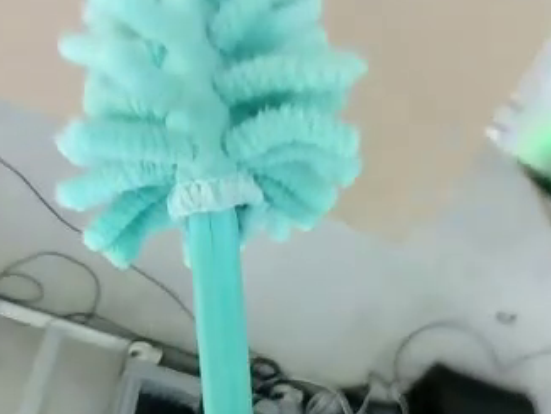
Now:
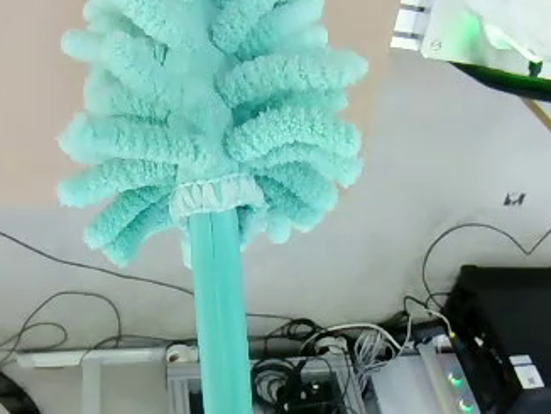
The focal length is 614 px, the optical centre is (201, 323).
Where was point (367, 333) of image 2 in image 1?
[324, 394]
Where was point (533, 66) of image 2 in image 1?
out of view
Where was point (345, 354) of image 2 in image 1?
[298, 405]
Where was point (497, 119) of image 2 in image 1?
[519, 236]
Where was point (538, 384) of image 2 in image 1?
out of view
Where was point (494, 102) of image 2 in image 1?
[522, 220]
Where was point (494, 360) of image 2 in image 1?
out of view
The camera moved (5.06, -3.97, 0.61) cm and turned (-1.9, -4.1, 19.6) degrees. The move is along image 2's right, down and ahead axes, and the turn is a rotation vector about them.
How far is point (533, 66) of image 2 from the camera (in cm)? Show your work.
Same point in image 1: out of view, so can't triangulate
Estimated depth ≈ 50.8 cm
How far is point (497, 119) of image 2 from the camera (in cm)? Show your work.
Same point in image 1: (519, 236)
Lens distortion: too large to triangulate
Estimated depth ≈ 142.2 cm
